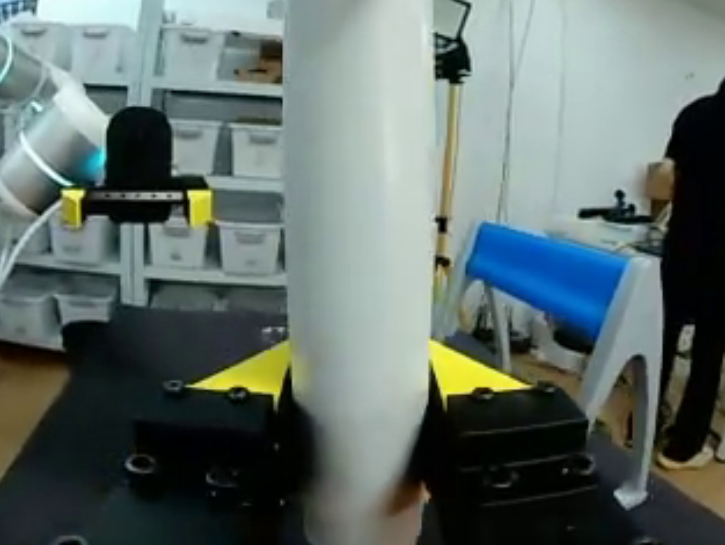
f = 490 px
**Question:** depth of the surface at [672, 8]
**Answer:** Maybe 296 centimetres.

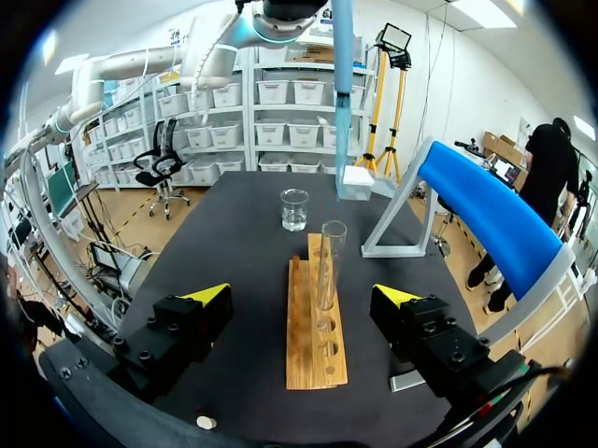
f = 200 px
**Question:** depth of the surface at [175, 133]
**Answer:** Maybe 167 centimetres.

